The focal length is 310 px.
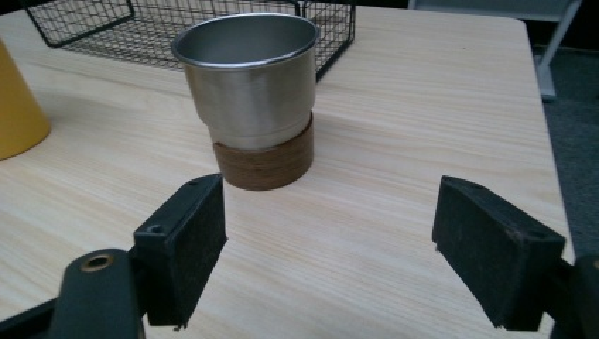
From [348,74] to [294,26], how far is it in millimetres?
136

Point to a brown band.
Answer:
(264, 165)

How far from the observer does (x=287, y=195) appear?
0.190 m

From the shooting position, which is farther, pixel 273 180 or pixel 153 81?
pixel 153 81

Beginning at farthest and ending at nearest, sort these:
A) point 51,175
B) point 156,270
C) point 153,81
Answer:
1. point 153,81
2. point 51,175
3. point 156,270

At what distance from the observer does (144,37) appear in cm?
42.0

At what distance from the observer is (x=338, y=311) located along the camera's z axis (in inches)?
5.39

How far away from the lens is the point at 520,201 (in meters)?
0.179

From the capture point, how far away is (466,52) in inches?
13.18

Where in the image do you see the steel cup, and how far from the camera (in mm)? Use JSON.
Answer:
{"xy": [247, 92], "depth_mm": 148}

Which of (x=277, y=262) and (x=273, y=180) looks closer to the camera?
(x=277, y=262)

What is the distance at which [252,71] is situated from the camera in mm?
139

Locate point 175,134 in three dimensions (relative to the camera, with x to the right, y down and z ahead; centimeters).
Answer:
(-9.8, -2.7, 24.4)

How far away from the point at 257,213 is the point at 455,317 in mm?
111

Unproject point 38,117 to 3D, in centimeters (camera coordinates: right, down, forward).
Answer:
(-20.9, -4.1, 24.5)

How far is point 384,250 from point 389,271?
12 mm

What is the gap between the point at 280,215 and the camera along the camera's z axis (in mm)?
179

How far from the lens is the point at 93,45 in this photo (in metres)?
0.403

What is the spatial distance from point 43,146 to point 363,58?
0.307m
